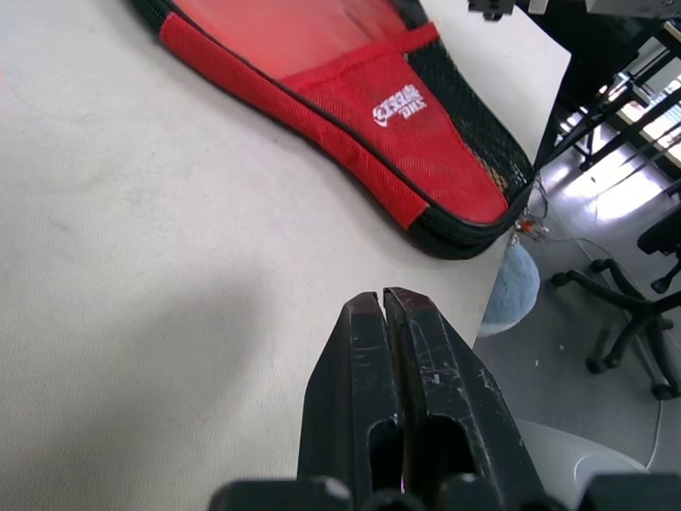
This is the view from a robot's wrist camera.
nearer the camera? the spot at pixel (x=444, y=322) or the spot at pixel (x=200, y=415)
The spot at pixel (x=444, y=322).
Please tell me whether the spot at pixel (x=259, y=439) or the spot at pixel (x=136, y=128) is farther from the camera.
The spot at pixel (x=136, y=128).
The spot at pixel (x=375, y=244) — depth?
20.5 cm.
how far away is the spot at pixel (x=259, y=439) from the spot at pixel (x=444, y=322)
9.1 cm.
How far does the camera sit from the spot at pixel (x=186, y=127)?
18.2 cm.
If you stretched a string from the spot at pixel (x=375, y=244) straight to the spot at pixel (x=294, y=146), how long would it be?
6.3 cm.
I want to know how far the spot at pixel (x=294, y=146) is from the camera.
20.8 cm.
